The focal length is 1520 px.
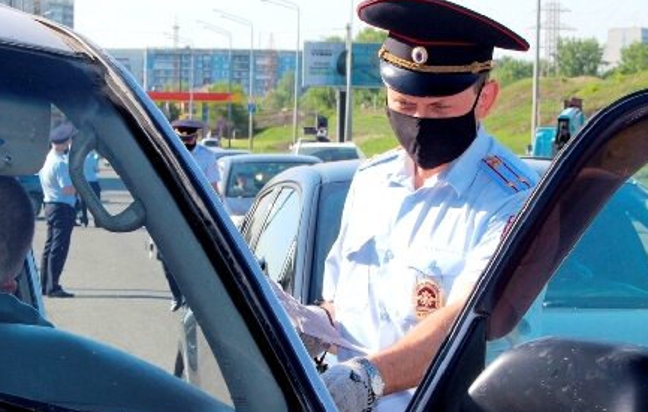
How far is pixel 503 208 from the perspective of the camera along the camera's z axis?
3392mm

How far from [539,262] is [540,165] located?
3421mm

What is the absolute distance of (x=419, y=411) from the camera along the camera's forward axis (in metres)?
2.11

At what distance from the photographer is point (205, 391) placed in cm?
219

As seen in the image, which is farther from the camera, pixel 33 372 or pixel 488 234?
pixel 488 234

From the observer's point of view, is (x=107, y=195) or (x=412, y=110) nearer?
(x=107, y=195)

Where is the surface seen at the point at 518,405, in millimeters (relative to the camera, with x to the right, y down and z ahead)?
(247, 253, 1945)

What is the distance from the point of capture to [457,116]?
3.61m

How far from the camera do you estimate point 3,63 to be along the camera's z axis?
236 centimetres

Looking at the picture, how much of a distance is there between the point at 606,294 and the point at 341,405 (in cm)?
46

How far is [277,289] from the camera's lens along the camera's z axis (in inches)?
115

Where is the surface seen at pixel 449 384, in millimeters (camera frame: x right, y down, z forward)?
(173, 245, 2099)

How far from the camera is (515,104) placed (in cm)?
6420

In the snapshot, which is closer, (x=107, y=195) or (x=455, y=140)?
(x=107, y=195)

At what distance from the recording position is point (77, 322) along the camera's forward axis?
230 centimetres

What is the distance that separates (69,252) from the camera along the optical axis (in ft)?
7.84

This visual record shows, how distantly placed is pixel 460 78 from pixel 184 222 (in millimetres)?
1436

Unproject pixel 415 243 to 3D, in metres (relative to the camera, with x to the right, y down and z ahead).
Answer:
(0.21, 0.09, 3.47)

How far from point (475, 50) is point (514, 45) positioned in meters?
0.10

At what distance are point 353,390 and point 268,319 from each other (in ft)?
1.09

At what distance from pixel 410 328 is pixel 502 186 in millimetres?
382
